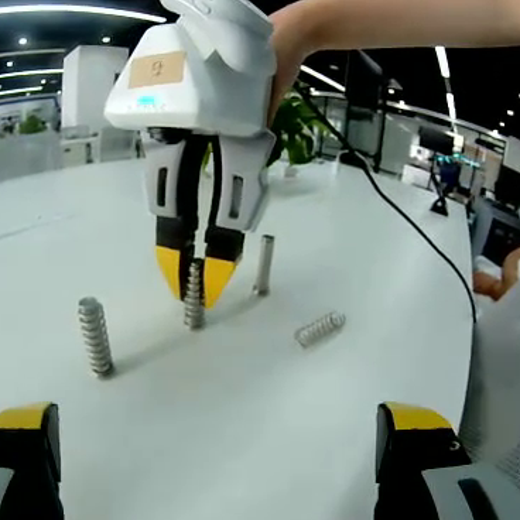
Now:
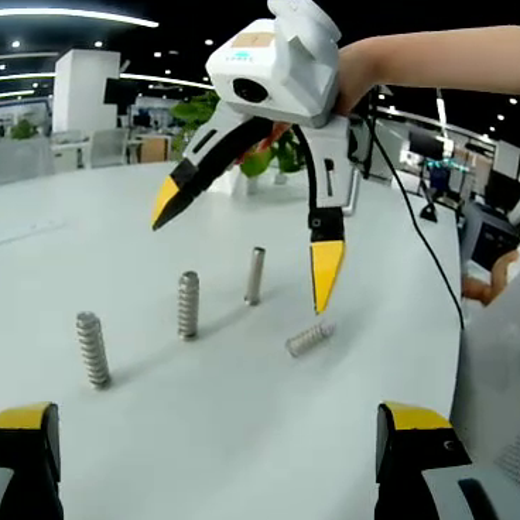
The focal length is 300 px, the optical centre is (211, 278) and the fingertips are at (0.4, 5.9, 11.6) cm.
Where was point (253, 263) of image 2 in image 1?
[262, 251]
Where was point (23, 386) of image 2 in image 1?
[24, 375]
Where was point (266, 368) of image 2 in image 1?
[272, 359]
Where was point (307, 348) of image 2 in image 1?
[317, 338]
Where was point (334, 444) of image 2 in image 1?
[341, 439]
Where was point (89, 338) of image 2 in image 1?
[92, 325]
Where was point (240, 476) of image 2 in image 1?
[244, 471]
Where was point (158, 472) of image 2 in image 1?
[161, 465]
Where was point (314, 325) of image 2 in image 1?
[324, 315]
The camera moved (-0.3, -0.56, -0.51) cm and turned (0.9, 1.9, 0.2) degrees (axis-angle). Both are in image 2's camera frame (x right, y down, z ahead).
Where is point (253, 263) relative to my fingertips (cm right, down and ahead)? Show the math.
In image 1: (262, 251)
Lens distortion: small
Without the rotation = (262, 251) rotated by (-0.9, -1.9, -0.2) degrees = (252, 256)
Shift in y = 256 - 263 = -7 px, too small to triangulate
Depth: about 28.0 cm
Right of the camera = (x - centre x) * depth / focal length = (253 - 211) * 28.0 / 300 = 3.9 cm
Down from the camera = (y - centre y) * depth / focal length = (263 - 278) * 28.0 / 300 = -1.4 cm
Offset = (right, down, depth) - fingertips = (3.9, -1.4, 28.0) - (0.4, 5.9, 11.6) = (3.5, -7.3, 16.4) cm
Would closing now pinch that exact spot? no
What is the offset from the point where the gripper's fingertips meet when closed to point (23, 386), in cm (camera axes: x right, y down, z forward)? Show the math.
In image 1: (24, 375)
Lens distortion: too large to triangulate
Depth: about 17.6 cm
Right of the camera: about -13.6 cm
Down from the camera: about 7.9 cm
Offset = (right, down, depth) - fingertips = (-13.6, 7.9, 17.6) - (0.4, 5.9, 11.6) = (-14.0, 2.0, 6.0) cm
Would closing now pinch that exact spot? no
